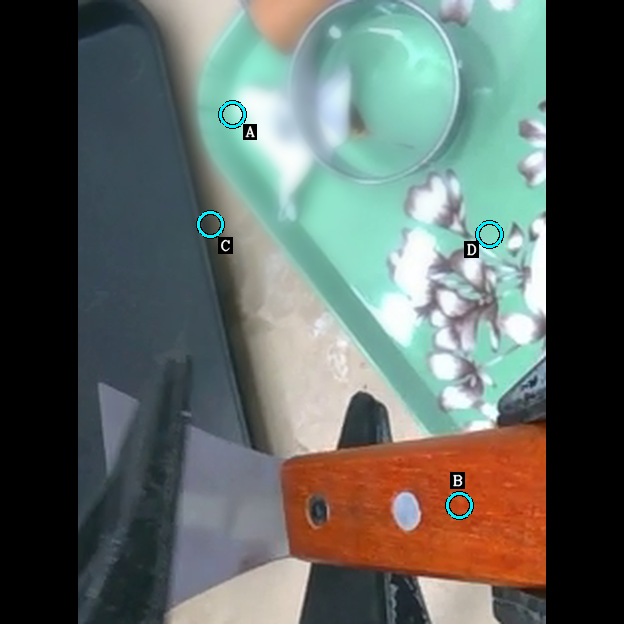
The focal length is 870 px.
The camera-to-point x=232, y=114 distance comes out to 50.7 centimetres.
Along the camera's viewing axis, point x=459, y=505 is 12.9 centimetres out.
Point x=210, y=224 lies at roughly 53.1 centimetres from the camera.
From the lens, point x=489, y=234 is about 44.8 centimetres away.
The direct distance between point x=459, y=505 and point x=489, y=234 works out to 33.3 centimetres.
